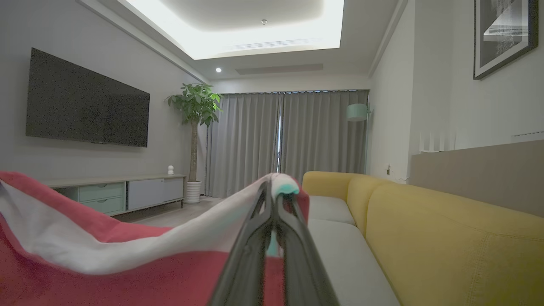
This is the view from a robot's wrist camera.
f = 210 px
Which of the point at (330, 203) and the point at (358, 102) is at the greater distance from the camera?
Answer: the point at (358, 102)
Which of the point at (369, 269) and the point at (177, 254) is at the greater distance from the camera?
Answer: the point at (369, 269)
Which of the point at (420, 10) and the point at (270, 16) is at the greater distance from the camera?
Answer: the point at (270, 16)
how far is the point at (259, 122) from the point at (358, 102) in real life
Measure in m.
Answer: about 1.73 m
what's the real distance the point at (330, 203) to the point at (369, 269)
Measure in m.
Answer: about 1.40 m
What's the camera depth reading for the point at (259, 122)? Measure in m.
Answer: about 3.90 m
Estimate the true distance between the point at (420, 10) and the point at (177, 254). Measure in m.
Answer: about 2.28 m
